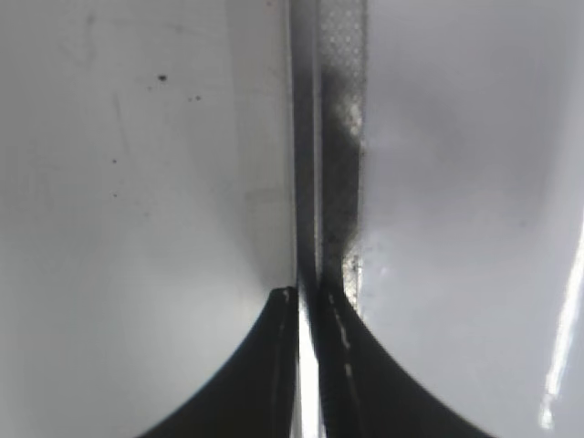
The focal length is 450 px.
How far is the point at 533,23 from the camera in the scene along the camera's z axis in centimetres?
9.2

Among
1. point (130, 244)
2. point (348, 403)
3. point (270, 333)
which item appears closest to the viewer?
point (348, 403)

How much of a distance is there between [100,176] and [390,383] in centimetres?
7.7

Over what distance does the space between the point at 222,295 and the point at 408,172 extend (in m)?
0.058

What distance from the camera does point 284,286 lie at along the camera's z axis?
0.119 metres

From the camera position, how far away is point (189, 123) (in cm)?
9.9

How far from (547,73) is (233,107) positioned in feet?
0.222

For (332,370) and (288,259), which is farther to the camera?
(288,259)

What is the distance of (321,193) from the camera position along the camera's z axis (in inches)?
4.23

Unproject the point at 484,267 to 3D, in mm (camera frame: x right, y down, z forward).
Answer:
(49, 16, 115)

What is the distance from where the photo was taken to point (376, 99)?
9.7 centimetres

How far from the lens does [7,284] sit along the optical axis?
114 millimetres

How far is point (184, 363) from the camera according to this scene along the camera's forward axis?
12.7 centimetres

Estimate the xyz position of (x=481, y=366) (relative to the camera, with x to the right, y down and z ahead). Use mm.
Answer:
(53, 46, 127)

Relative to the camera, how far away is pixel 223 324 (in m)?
0.123

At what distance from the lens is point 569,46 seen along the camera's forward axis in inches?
3.73

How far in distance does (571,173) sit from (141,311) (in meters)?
0.113

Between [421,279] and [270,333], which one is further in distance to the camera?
[421,279]

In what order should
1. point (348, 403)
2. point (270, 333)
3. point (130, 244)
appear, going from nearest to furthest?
point (348, 403)
point (270, 333)
point (130, 244)

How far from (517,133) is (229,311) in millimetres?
84

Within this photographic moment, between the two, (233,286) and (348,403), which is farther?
(233,286)

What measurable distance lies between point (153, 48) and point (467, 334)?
0.106 metres

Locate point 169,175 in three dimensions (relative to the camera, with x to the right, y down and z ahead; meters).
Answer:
(-0.029, -0.007, 0.106)
